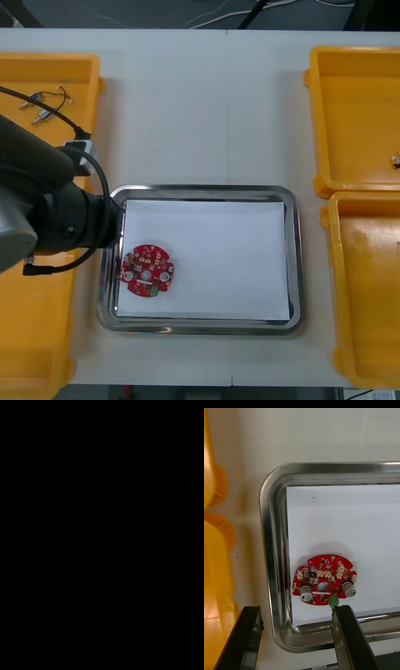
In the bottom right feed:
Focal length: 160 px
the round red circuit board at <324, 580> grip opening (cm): 9.1
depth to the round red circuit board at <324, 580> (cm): 22.8
